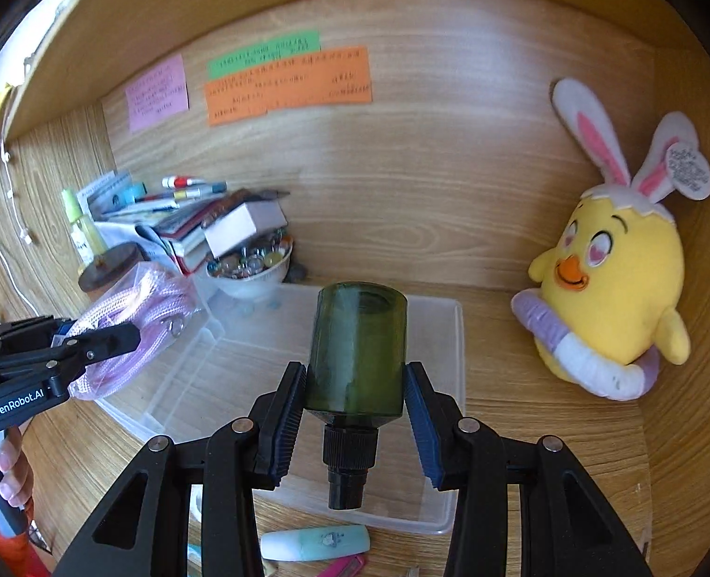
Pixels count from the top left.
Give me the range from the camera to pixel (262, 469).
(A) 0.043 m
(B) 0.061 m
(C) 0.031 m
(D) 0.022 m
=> B
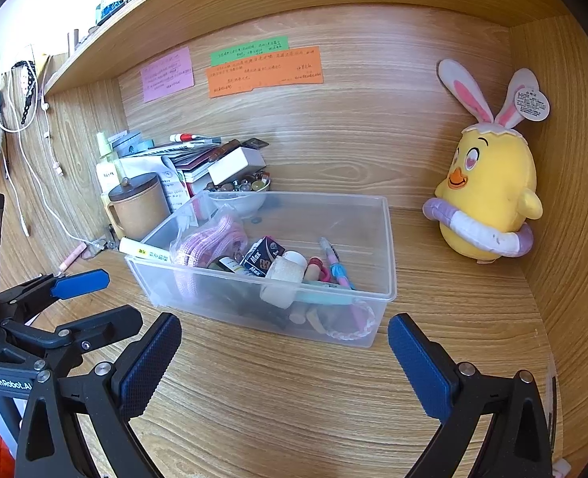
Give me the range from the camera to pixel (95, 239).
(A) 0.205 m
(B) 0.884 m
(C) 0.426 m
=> C
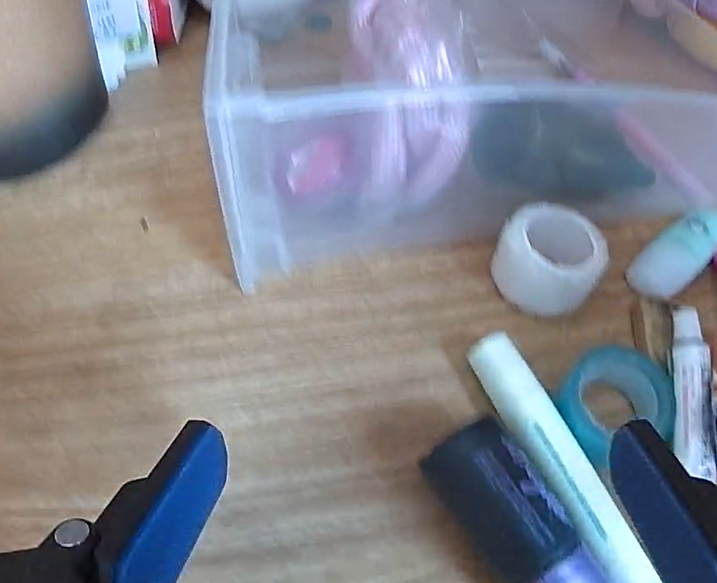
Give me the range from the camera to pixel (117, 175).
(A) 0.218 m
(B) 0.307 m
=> A
